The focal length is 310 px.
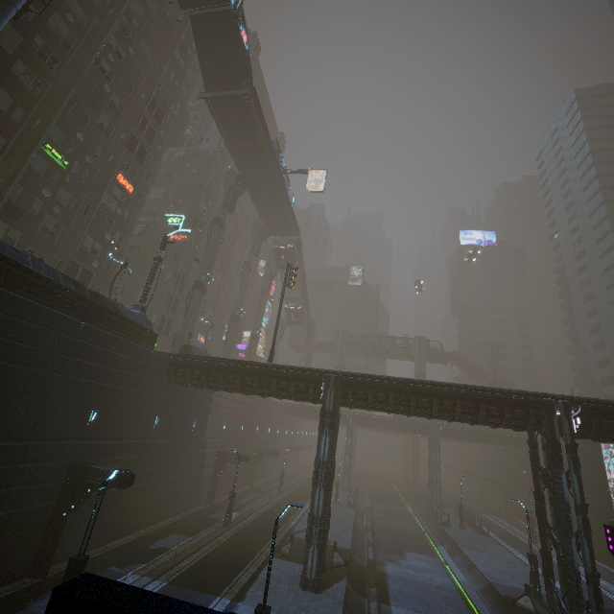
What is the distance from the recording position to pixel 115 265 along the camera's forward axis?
32031 mm

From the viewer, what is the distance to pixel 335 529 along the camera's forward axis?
29.0m

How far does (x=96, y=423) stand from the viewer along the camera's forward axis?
17938mm

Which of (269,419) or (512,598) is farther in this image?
(269,419)

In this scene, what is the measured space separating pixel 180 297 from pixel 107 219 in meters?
13.6

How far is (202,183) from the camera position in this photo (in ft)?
146

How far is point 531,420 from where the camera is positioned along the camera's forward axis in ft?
59.2

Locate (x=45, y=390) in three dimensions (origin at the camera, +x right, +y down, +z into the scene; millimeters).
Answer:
(-12760, 4097, 14984)

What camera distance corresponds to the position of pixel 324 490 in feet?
61.7

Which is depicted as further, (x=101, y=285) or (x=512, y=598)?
(x=101, y=285)

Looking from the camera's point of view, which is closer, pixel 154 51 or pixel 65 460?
pixel 65 460

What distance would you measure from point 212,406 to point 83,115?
93.0ft

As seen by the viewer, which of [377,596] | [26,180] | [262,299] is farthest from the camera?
[262,299]

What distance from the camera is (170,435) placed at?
24.8m

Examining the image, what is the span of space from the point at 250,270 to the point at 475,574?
141 ft

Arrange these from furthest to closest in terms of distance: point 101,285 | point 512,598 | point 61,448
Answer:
point 101,285
point 512,598
point 61,448

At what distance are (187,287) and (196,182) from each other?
15.3 meters

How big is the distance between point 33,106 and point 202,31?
16.0m

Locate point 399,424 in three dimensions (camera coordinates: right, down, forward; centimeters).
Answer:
(1529, 1942, 5072)

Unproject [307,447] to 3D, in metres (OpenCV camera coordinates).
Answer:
(0.11, 32.05, 70.00)

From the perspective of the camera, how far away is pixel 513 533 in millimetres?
37719

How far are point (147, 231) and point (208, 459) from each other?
2927cm

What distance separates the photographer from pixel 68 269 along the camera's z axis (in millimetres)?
25781
